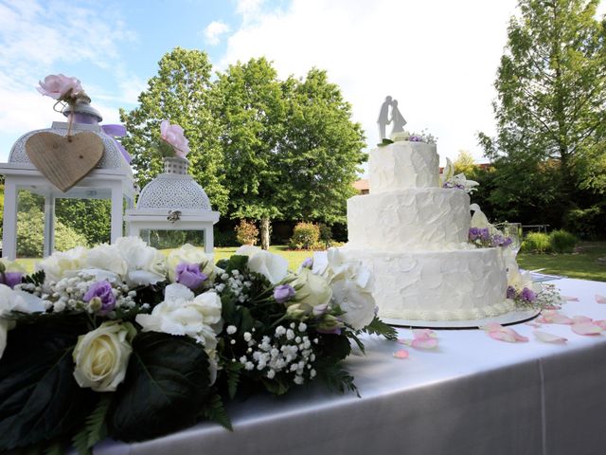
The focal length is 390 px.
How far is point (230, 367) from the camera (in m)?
0.391
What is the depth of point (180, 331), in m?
0.367
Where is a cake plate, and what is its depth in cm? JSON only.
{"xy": [468, 323], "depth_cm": 74.2}
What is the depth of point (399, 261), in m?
0.817
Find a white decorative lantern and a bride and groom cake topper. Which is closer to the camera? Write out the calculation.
White decorative lantern: at (173, 209), depth ≈ 67.1 cm
Bride and groom cake topper: at (390, 118), depth ≈ 99.6 cm
Compare the depths: 67.1 < 99.6
Closer to the camera: white decorative lantern
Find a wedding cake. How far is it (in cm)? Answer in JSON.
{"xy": [422, 242], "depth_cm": 86.0}
